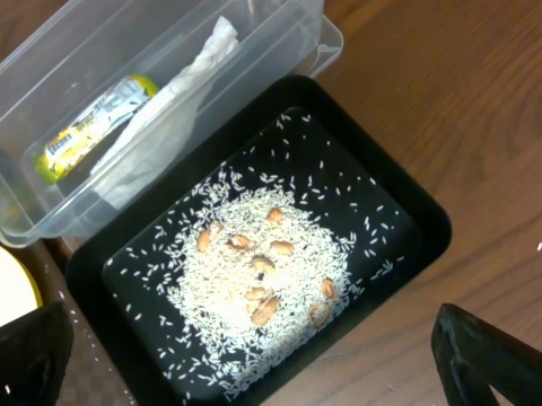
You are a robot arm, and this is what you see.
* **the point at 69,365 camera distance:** 321 millimeters
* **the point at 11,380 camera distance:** 71 millimeters
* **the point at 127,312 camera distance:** 323 millimeters
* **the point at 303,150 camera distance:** 332 millimeters
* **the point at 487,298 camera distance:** 298 millimeters
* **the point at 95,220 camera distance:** 302 millimeters
